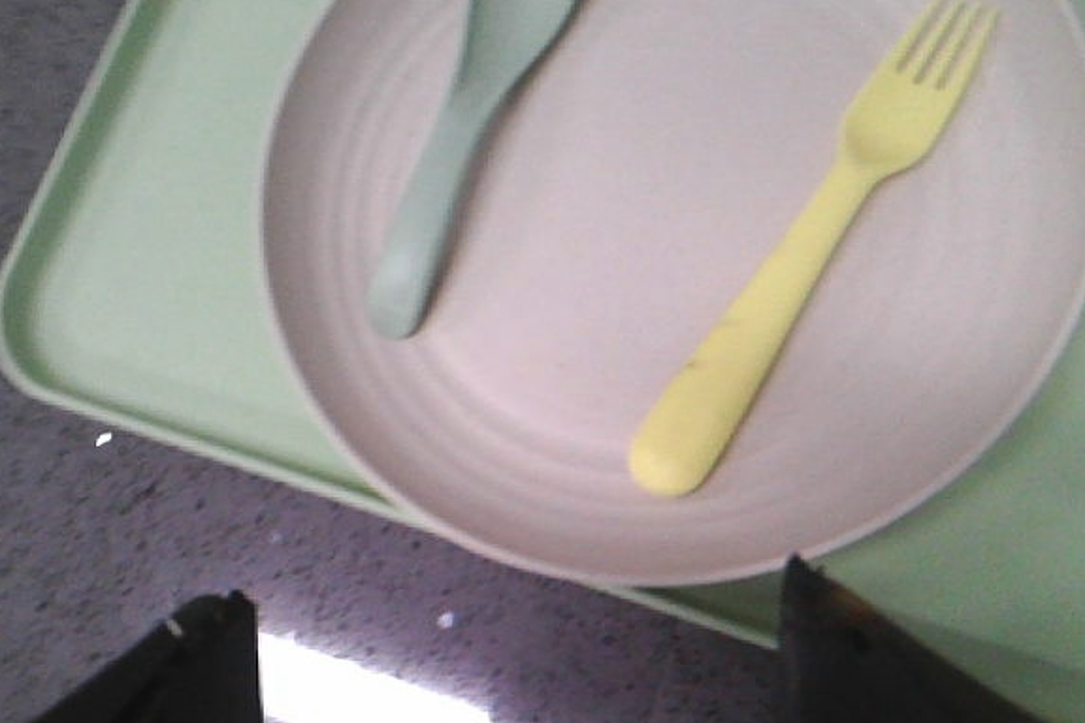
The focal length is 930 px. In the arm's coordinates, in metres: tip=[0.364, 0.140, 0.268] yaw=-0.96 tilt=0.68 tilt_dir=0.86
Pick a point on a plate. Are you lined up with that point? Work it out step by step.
Plate: pixel (594, 349)
Going straight down, the gripper lands at: (622, 671)
Gap right in the image ≈ -0.002 m
Gap up in the image ≈ 0.092 m
Image right, in the arm's axes = (cos(yaw), sin(yaw)) = (cos(-0.96), sin(-0.96)) = (0.574, -0.819)
Image up, in the arm's axes = (-sin(yaw), cos(yaw)) = (0.819, 0.574)
Move = gap right × image right + gap up × image up = -0.002 × (0.574, -0.819) + 0.092 × (0.819, 0.574) = (0.074, 0.054) m
New position = tip + move = (0.364, 0.140) + (0.074, 0.054) = (0.438, 0.194) m
Distance to move = √(0.074² + 0.054²) = 0.092 m
Lined up (within 0.02 m)? 0.092 ≥ 0.02, so no
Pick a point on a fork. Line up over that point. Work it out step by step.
Fork: pixel (799, 253)
Going straight down, the gripper lands at: (622, 671)
Gap right in the image ≈ 0.058 m
Gap up in the image ≈ 0.112 m
Image right, in the arm's axes = (cos(yaw), sin(yaw)) = (cos(-0.96), sin(-0.96)) = (0.574, -0.819)
Image up, in the arm's axes = (-sin(yaw), cos(yaw)) = (0.819, 0.574)
Move = gap right × image right + gap up × image up = 0.058 × (0.574, -0.819) + 0.112 × (0.819, 0.574) = (0.125, 0.017) m
New position = tip + move = (0.364, 0.140) + (0.125, 0.017) = (0.489, 0.157) m
Distance to move = √(0.125² + 0.017²) = 0.126 m
Lined up before moving (within 0.02 m)? 0.126 ≥ 0.02, so no
